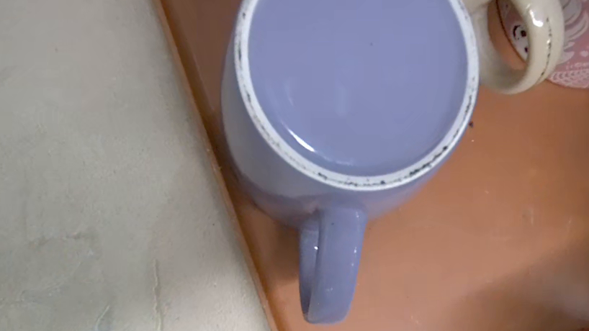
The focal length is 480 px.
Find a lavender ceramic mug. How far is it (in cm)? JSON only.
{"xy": [351, 68], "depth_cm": 14.2}
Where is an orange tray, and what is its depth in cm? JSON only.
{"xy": [484, 275], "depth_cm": 23.6}
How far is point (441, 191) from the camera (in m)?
0.234
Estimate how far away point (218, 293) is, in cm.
21.8
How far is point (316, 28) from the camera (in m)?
0.141
